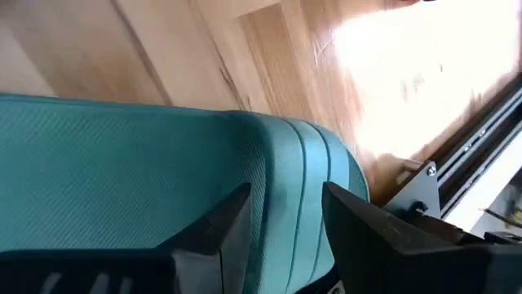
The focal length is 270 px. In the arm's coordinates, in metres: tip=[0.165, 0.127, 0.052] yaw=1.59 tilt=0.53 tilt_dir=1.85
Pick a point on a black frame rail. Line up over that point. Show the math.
Black frame rail: pixel (457, 175)
Where the gripper would land: (281, 187)
Offset right in the image ≈ 0.272 m
Offset up in the image ≈ -0.054 m, after correcting for the viewing angle (in raw pixels, the point is above the landing spot)
Image right, in the arm's axes = (cos(yaw), sin(yaw)) = (cos(1.59), sin(1.59)) = (-0.019, 1.000)
Image up, in the arm's axes = (-sin(yaw), cos(yaw)) = (-1.000, -0.019)
Move = offset right × image right + offset up × image up = 0.272 × (-0.019, 1.000) + (-0.054) × (-1.000, -0.019) = (0.049, 0.273) m
Goal = tip + move = (0.165, 0.127) + (0.049, 0.273) = (0.214, 0.400) m
Distance to move = √(0.049² + 0.273²) = 0.277 m
Lined up already (within 0.02 m)? 0.277 ≥ 0.02, so no
